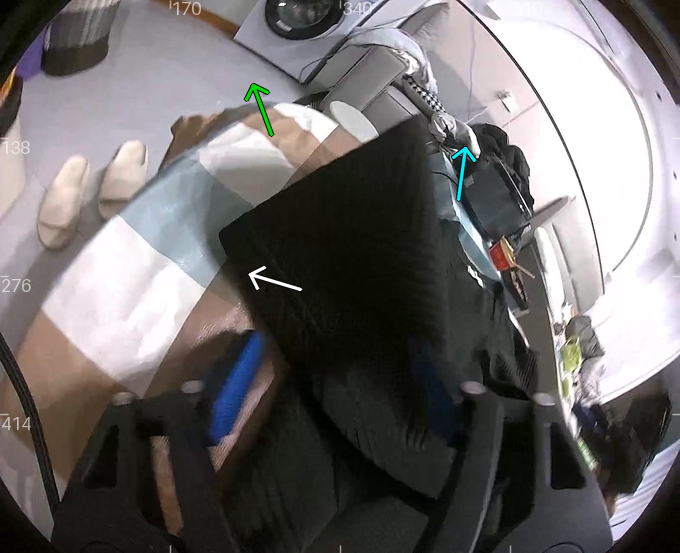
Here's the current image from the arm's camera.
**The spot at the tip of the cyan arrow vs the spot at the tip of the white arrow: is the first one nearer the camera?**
no

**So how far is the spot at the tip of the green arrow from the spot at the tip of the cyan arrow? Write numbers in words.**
one hundred twenty-seven centimetres

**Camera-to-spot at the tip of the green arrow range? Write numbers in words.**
one hundred eighteen centimetres

